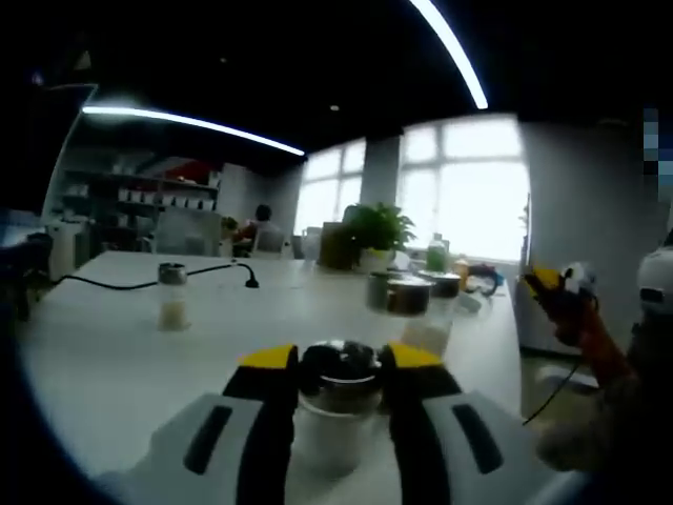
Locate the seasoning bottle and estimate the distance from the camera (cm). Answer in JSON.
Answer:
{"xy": [338, 391], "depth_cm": 8.4}

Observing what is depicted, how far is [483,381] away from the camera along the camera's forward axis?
191 mm

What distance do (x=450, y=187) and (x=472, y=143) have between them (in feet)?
2.17

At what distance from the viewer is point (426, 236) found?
2561 mm

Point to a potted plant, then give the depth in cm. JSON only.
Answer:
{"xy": [374, 229], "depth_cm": 103.3}

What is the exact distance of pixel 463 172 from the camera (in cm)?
222.1

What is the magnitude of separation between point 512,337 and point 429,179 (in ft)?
8.52

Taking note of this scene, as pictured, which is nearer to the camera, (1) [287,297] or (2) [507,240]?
(1) [287,297]

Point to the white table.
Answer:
(115, 368)

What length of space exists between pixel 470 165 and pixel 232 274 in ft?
8.61

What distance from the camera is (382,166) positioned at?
306.5cm

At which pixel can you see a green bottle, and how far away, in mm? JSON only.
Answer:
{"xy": [435, 254], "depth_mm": 683}

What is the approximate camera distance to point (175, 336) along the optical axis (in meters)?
0.21

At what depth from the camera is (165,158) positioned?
3.40 meters

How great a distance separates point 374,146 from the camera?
10.412 feet

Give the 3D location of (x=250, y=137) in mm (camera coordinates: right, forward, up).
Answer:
(-1589, 3227, 1952)

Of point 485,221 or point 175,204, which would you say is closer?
point 485,221

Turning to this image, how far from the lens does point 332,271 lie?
1060 mm

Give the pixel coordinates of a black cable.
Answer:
(134, 286)

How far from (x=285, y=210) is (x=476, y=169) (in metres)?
3.98

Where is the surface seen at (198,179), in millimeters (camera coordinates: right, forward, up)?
(-3286, 4050, 1603)

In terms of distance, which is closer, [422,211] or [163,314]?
[163,314]
